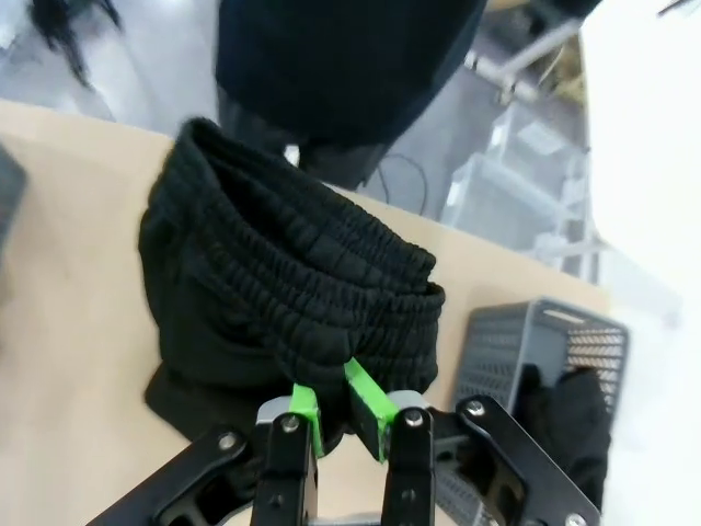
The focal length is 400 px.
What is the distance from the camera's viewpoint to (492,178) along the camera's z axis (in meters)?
1.544

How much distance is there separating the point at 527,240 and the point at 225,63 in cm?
150.0

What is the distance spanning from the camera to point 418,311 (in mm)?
140

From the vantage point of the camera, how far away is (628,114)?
2.363 ft

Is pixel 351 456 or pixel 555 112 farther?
pixel 555 112

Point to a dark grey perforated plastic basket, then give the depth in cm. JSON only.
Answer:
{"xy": [547, 351], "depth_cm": 56.0}

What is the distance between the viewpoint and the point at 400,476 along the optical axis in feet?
0.269

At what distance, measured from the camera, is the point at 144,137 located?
41.8 centimetres

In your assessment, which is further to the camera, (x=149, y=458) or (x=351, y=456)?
(x=351, y=456)

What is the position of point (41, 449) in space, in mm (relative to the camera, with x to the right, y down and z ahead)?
(-370, 213, 338)

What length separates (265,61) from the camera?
0.437m

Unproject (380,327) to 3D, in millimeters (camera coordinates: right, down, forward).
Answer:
(11, 19, 137)

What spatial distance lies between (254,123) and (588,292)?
2.060 ft

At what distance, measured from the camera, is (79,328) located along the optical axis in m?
0.374

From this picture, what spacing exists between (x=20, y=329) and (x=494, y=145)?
1.702 metres

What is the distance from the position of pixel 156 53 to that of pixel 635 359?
6.864 feet

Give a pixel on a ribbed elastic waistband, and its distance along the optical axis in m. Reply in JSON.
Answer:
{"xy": [290, 296], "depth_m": 0.128}

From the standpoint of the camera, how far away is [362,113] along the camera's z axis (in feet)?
1.641

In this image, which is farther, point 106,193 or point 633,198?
point 633,198
